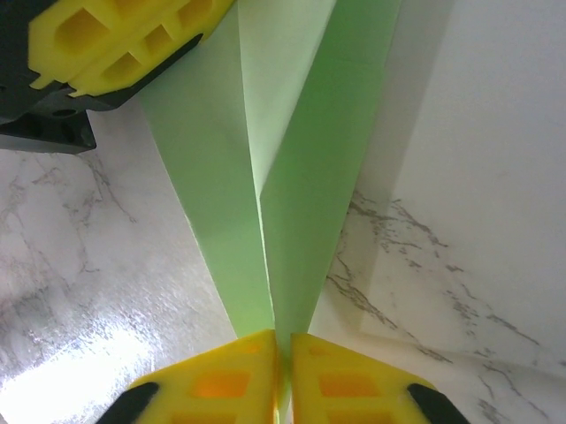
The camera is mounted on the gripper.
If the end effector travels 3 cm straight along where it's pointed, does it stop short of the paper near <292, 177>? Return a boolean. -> False
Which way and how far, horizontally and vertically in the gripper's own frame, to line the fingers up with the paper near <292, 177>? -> Right 0.2 cm and up 4.3 cm
